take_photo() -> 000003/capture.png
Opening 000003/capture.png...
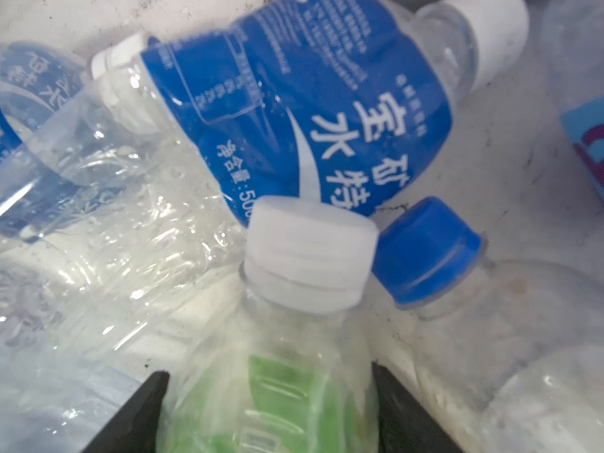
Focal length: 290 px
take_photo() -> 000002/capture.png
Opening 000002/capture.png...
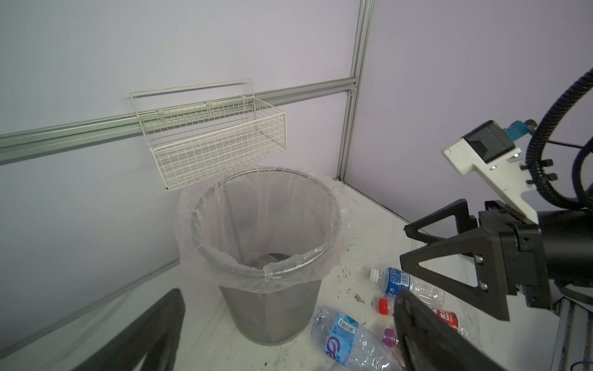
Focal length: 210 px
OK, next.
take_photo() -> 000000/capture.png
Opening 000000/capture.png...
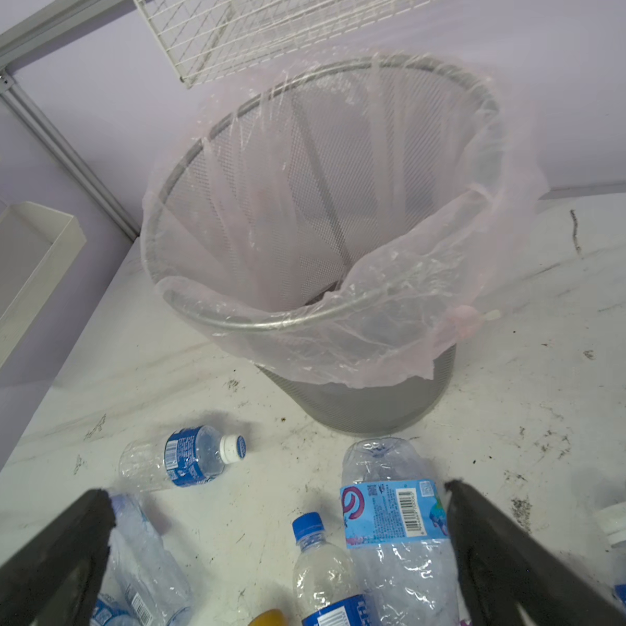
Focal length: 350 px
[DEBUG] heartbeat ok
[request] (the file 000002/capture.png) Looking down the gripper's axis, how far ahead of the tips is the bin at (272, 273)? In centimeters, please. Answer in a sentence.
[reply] I'd say 13.6 cm.
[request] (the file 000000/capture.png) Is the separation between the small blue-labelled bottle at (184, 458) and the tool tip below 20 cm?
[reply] No
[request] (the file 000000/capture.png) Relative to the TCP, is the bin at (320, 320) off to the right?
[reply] Yes
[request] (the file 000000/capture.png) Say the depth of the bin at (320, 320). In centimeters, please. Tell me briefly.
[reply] Somewhere near 18.2 cm.
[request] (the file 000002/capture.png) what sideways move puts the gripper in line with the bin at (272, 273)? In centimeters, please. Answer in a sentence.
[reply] I'd say 2.2 cm left.
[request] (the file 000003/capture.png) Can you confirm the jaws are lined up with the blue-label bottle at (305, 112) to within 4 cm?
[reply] No
